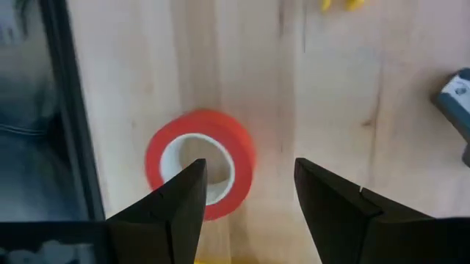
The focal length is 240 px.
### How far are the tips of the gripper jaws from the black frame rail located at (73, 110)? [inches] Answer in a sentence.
The black frame rail located at (73, 110) sits 5.3 inches from the gripper's fingertips.

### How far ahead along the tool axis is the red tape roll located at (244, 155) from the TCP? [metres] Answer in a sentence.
Looking down the gripper's axis, the fingertips are behind the red tape roll located at (244, 155) by 0.019 metres.

